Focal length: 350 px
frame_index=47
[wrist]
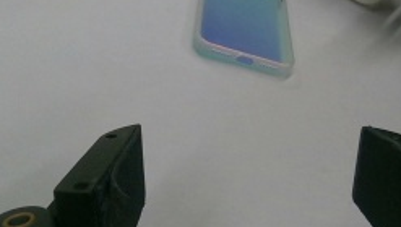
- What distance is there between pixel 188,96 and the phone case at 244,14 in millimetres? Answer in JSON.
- {"value_mm": 112}
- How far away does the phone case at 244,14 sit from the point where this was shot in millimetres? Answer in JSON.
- {"value_mm": 297}
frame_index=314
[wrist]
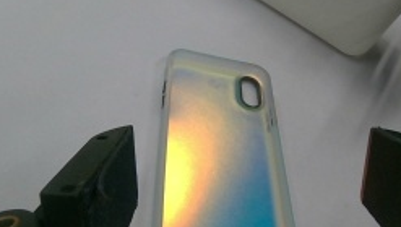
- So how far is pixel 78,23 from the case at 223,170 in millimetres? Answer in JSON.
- {"value_mm": 144}
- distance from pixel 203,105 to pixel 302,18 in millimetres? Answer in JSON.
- {"value_mm": 154}
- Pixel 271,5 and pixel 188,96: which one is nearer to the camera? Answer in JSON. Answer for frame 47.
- {"value": "pixel 188,96"}
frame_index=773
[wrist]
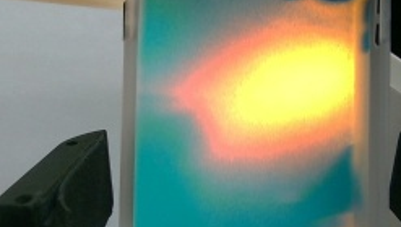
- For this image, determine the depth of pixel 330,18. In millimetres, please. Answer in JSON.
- {"value_mm": 107}
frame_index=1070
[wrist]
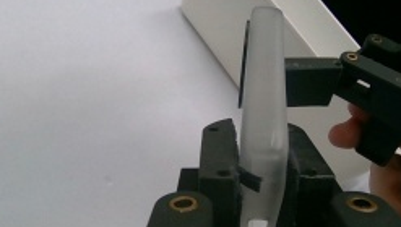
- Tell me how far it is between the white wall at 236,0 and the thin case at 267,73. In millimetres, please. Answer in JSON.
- {"value_mm": 272}
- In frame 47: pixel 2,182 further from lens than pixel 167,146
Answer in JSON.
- {"value": false}
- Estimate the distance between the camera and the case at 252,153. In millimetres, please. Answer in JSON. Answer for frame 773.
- {"value_mm": 96}
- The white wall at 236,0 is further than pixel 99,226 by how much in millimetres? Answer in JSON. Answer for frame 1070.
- {"value_mm": 126}
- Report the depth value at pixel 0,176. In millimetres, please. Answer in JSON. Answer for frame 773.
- {"value_mm": 182}
